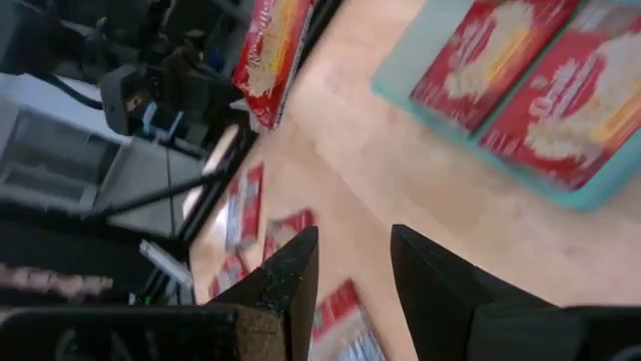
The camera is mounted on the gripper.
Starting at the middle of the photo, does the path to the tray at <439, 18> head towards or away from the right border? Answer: towards
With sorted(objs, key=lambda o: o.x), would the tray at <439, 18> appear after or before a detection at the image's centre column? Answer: after
